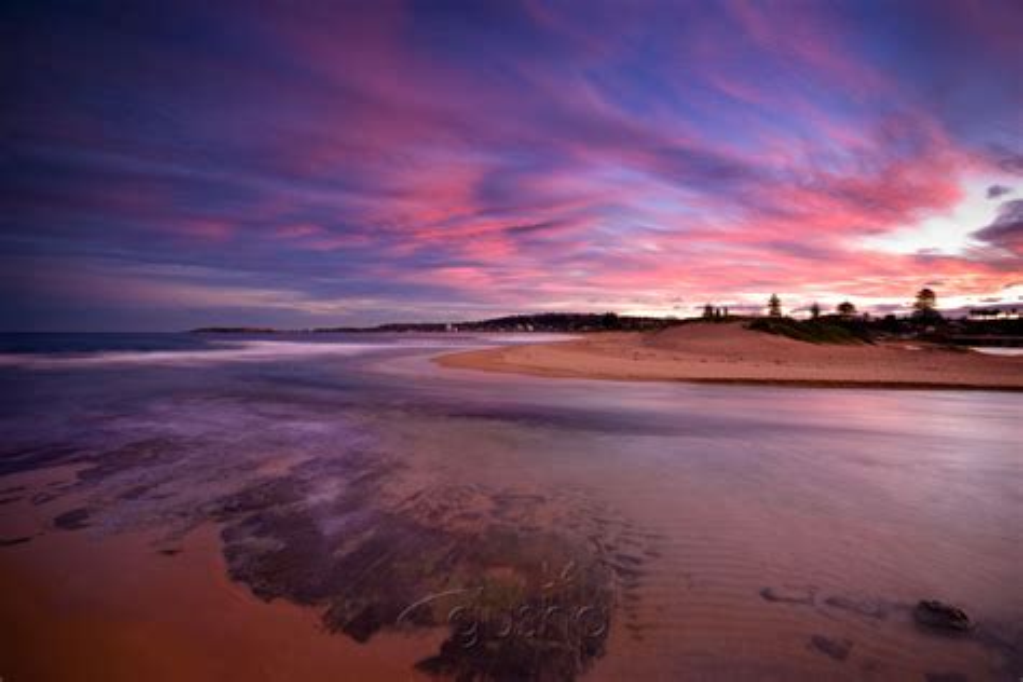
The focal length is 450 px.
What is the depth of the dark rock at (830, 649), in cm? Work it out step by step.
Edge pixels: (809, 643), (851, 650)
Physical size ≈ 24.1 cm
Size in pixels = √((851 − 809)² + (650 − 643)²) = 43 px
Depth = focal length × physical size / size in pixels = 450 × 24.1 / 43 = 252.2 cm
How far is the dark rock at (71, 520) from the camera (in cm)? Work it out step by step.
Edge pixels: (53, 524), (89, 516)
Physical size ≈ 35.2 cm
Size in pixels = √((89 − 53)² + (524 − 516)²) = 37 px
Depth = focal length × physical size / size in pixels = 450 × 35.2 / 37 = 428.1 cm
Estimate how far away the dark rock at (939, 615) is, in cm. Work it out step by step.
Edge pixels: (913, 608), (972, 623)
Physical size ≈ 37.2 cm
Size in pixels = √((972 − 913)² + (623 − 608)²) = 61 px
Depth = focal length × physical size / size in pixels = 450 × 37.2 / 61 = 274.4 cm
